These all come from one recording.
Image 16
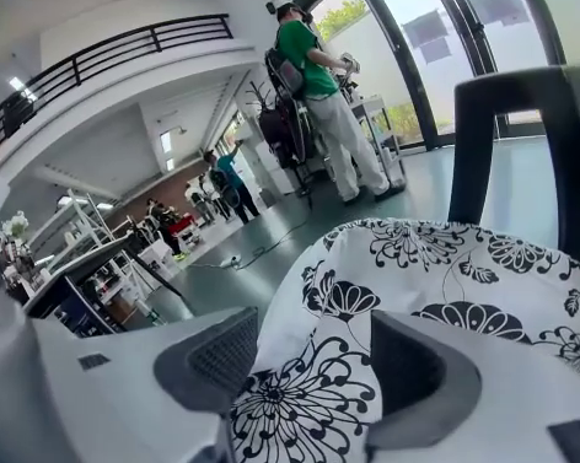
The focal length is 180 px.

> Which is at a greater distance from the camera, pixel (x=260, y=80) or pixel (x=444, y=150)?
pixel (x=260, y=80)
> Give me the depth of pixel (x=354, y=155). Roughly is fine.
1.2 metres
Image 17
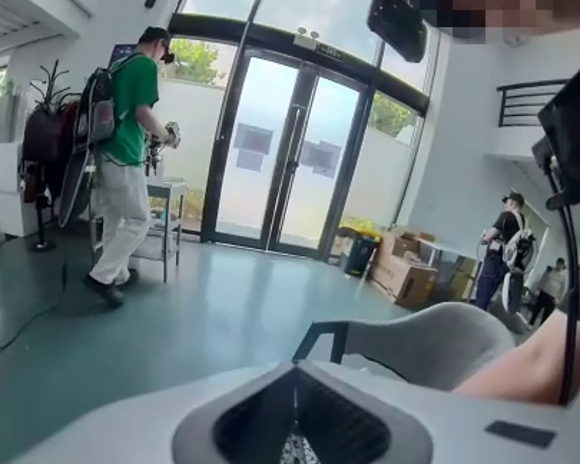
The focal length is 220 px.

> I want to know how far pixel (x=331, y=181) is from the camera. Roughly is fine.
2.7 metres
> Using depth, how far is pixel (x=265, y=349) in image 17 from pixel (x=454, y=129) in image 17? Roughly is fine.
3.5 metres
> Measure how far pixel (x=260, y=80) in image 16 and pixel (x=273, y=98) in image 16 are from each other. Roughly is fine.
0.5 metres
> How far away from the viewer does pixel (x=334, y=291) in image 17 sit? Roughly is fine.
2.1 metres
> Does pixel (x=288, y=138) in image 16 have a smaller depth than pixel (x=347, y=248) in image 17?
yep
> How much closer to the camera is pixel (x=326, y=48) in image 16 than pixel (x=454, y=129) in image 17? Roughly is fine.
0.6 metres
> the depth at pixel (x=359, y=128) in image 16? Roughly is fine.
1.1 metres
